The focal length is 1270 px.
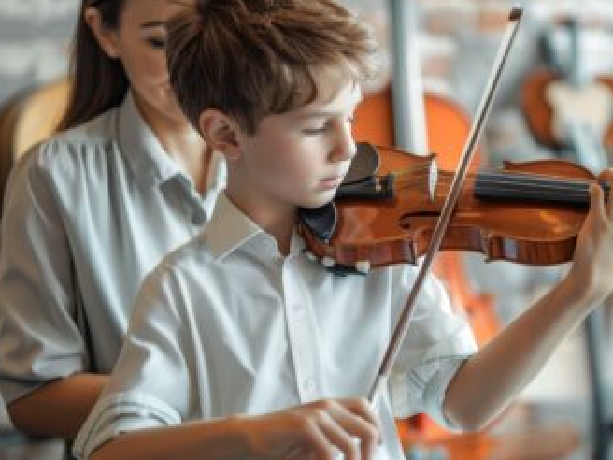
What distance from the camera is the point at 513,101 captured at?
3321 millimetres

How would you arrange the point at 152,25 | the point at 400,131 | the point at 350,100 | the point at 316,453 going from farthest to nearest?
the point at 400,131 → the point at 152,25 → the point at 350,100 → the point at 316,453

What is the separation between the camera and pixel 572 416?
3.39 m

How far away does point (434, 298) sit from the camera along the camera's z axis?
132 cm

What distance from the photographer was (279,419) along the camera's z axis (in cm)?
105

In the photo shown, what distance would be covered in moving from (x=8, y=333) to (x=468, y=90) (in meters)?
2.00

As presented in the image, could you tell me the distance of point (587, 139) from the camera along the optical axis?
316cm

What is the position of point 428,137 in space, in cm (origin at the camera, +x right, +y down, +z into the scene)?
(27, -20, 280)

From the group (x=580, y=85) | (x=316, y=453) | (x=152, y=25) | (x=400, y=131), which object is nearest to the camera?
(x=316, y=453)

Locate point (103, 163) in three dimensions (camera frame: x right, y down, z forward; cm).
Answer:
(-25, -8, 156)

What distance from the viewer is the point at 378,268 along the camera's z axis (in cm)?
132

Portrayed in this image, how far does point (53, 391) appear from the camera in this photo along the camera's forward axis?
148 cm

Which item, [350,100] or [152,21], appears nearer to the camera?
[350,100]

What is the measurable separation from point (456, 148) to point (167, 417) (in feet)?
5.68

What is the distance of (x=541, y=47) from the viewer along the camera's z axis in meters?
3.32

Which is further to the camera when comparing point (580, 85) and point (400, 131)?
point (580, 85)

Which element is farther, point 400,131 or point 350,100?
point 400,131

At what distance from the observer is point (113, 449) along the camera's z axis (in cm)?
114

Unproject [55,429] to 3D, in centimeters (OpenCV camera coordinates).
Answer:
(-30, 24, 151)

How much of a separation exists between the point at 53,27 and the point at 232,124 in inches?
73.2

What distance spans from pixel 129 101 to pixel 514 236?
0.53m

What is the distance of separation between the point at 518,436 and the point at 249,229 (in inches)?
88.3

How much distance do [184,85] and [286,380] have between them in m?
0.32
